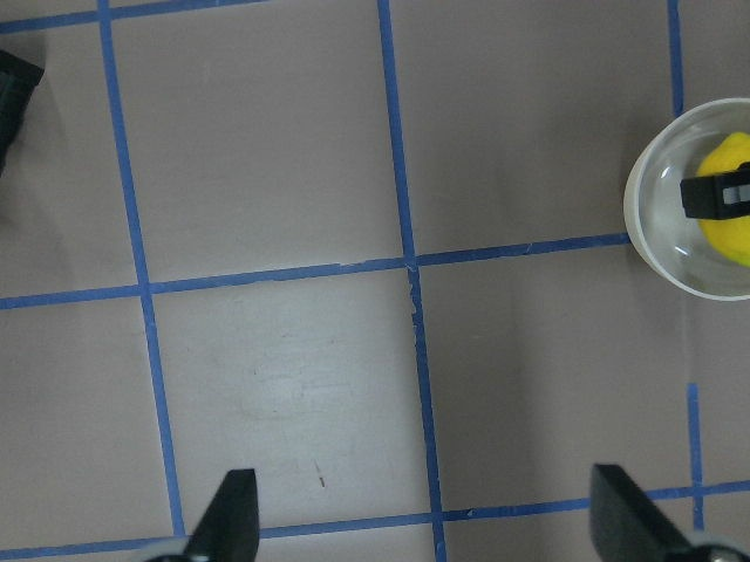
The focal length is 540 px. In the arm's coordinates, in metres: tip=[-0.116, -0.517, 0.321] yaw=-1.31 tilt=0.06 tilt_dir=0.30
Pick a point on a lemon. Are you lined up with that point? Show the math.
Lemon: at (728, 234)
Spot straight below the gripper: (396, 328)
Offset right in the picture ~ 0.260 m
Offset up in the picture ~ 0.078 m
Picture right, in the arm's axes = (cos(yaw), sin(yaw)) = (cos(-1.31), sin(-1.31)) = (0.258, -0.966)
Picture up, in the arm's axes = (-sin(yaw), cos(yaw)) = (0.966, 0.258)
Move = offset right * picture right + offset up * picture up = 0.260 * (0.258, -0.966) + 0.078 * (0.966, 0.258) = (0.142, -0.231) m
Target = tip + move = (-0.116, -0.517) + (0.142, -0.231) = (0.026, -0.748) m
Distance to move = sqrt(0.142**2 + (-0.231)**2) = 0.271 m
Lined up (within 0.02 m)? 0.271 >= 0.02, so no
